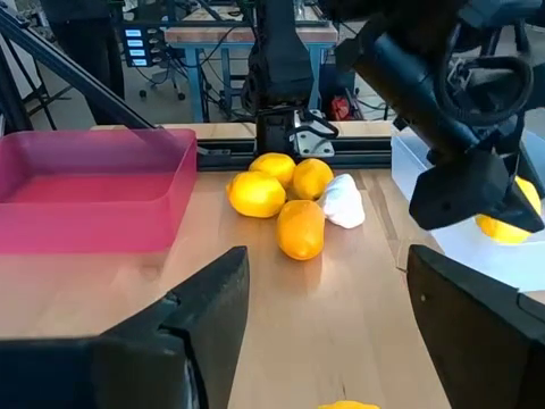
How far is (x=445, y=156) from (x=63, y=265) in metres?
0.38

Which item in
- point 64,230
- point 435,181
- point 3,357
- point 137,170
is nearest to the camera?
point 3,357

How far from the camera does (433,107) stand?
0.904ft

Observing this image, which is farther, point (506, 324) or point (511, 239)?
point (511, 239)

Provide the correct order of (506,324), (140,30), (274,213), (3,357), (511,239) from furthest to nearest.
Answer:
(140,30) → (274,213) → (511,239) → (506,324) → (3,357)

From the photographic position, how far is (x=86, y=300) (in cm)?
34.3

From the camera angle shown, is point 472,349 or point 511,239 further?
point 511,239

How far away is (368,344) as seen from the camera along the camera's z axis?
0.959 ft

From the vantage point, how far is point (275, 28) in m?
0.44

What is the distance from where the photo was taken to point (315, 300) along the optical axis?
0.33 metres

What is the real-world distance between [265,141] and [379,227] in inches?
8.12

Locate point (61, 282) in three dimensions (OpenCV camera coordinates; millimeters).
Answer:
(-203, 75, 364)

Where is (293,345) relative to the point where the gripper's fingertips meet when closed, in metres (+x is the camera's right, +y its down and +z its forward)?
(0.001, 0.095, 0.187)

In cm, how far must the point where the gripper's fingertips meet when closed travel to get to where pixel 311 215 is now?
26.5

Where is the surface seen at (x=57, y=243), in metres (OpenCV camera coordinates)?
(-0.221, 0.040, 0.389)

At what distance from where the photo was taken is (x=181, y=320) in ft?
0.22

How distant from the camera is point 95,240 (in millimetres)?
387

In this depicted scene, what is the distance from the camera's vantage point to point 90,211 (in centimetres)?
36.3

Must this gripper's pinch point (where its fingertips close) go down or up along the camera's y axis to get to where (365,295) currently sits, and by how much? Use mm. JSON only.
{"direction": "down", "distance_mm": 66}

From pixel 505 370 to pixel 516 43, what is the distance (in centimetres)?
28.2

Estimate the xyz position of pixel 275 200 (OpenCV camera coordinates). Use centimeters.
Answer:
(0.4, -0.5, 43.1)

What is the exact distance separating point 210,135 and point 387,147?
0.30 meters

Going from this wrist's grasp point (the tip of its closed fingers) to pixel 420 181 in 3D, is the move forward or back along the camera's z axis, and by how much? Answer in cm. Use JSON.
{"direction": "forward", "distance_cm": 16.7}

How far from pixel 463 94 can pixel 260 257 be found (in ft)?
0.78

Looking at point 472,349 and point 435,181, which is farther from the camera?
point 435,181

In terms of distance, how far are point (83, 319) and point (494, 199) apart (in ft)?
1.10

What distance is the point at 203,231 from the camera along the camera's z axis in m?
0.43
